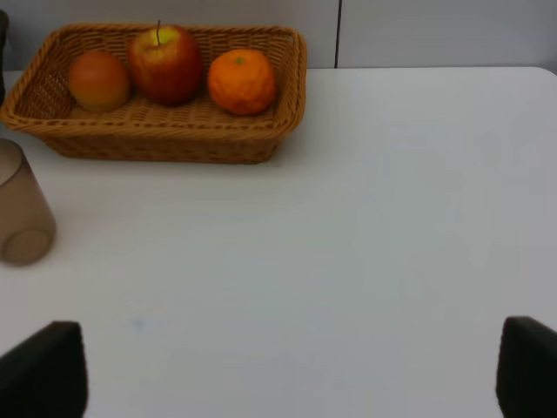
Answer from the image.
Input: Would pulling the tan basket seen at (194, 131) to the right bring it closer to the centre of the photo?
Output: yes
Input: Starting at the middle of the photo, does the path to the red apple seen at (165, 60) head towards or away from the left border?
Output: towards
